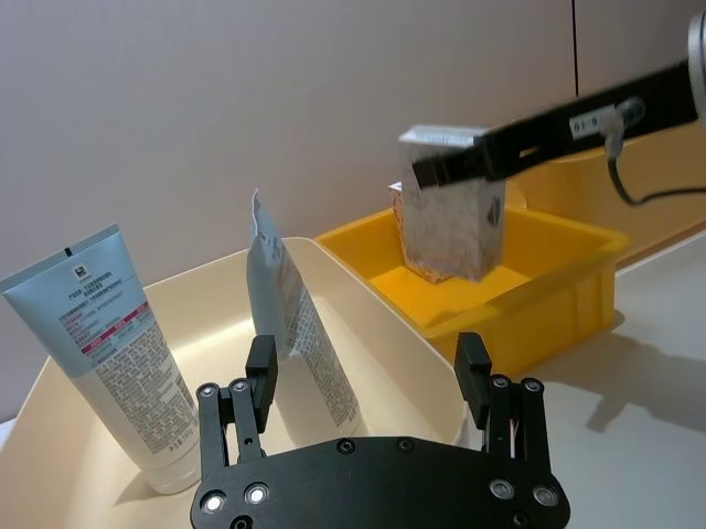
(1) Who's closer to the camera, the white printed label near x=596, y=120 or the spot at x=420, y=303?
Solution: The white printed label near x=596, y=120 is in front.
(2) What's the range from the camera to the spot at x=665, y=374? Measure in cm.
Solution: 28.2 cm from the camera.
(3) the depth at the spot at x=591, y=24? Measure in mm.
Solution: 536 mm or so.
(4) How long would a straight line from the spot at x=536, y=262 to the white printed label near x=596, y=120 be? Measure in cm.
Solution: The distance is about 21.7 cm.
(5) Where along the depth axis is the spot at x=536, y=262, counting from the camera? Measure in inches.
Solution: Maybe 15.6 in.
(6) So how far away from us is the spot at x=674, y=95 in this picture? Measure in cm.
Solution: About 17.5 cm.
